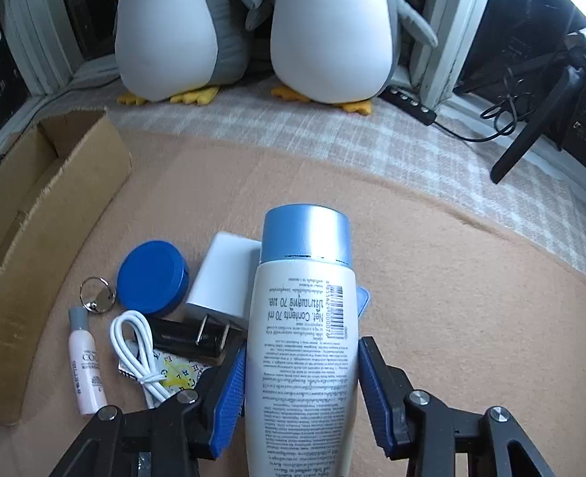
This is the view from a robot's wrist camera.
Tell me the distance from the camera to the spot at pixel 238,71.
10.3 inches
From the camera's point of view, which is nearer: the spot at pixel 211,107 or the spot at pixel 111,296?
The spot at pixel 111,296
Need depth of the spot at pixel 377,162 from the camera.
8.8 inches
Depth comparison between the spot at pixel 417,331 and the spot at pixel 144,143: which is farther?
The spot at pixel 144,143
